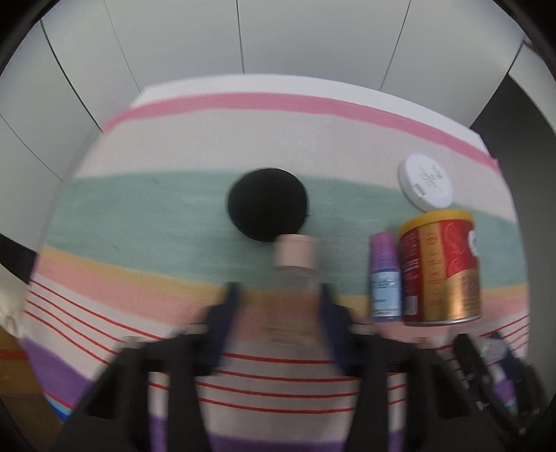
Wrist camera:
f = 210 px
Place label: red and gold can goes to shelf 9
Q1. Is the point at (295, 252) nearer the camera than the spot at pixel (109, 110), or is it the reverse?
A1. the point at (295, 252)

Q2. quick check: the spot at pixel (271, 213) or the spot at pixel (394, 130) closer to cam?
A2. the spot at pixel (271, 213)

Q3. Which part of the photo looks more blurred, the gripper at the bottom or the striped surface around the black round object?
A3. The gripper at the bottom looks more blurred.

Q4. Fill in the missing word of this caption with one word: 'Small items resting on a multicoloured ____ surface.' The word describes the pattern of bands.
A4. Striped

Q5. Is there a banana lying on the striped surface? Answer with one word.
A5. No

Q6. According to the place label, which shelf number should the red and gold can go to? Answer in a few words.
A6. Shelf 9

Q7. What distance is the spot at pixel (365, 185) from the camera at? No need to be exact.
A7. 15 centimetres

